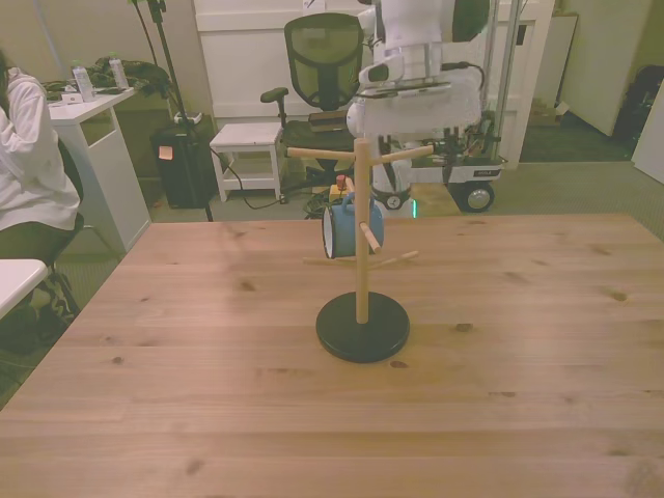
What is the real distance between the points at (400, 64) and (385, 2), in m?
0.091
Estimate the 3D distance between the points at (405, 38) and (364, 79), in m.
0.079
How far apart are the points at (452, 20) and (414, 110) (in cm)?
15.6
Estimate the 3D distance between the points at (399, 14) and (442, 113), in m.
0.159
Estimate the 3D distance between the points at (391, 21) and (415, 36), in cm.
4.4
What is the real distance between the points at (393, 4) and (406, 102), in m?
0.137
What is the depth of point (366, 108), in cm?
65.0
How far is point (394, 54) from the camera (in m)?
0.611
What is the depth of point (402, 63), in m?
0.606
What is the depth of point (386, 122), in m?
0.659
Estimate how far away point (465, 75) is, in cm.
62.9
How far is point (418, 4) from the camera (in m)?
0.573
